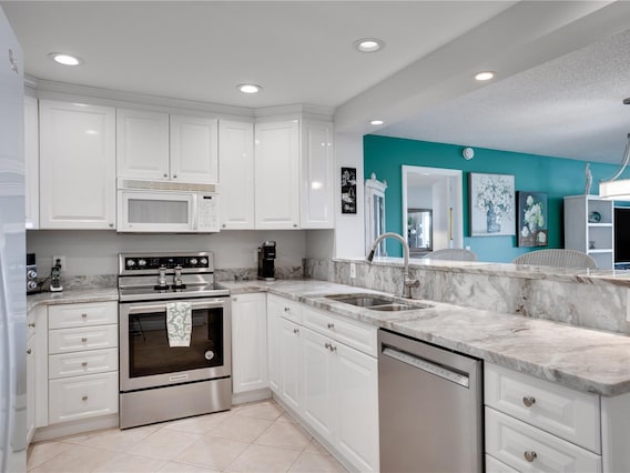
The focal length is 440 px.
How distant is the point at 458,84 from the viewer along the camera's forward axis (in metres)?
2.51

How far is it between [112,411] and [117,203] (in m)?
1.42

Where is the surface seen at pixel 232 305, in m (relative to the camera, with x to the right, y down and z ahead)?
(-0.60, 0.51, 3.27)

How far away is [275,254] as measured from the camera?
3909 mm

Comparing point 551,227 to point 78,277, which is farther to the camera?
point 551,227

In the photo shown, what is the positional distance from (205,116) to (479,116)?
2456 mm

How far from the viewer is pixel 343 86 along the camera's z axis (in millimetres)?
3144

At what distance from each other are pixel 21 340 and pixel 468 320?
1.62 metres

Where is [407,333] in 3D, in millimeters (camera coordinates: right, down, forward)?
(375, 392, 1779)

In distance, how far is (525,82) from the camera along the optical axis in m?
3.24

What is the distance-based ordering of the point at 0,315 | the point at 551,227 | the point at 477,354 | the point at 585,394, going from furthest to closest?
the point at 551,227 → the point at 477,354 → the point at 585,394 → the point at 0,315

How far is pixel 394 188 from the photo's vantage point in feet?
15.9

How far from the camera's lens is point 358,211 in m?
3.82

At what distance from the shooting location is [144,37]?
2392mm

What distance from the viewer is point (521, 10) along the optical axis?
77.7 inches

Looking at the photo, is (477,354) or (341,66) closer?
(477,354)

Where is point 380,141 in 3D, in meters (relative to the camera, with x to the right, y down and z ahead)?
(0.72, -1.03, 4.78)

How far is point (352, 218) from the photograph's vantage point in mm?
3777

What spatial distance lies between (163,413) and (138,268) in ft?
3.72

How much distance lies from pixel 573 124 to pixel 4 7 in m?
4.69

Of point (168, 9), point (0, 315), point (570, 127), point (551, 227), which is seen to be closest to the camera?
point (0, 315)

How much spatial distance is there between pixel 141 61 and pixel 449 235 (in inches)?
154

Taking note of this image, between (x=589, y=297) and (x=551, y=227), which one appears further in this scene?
(x=551, y=227)
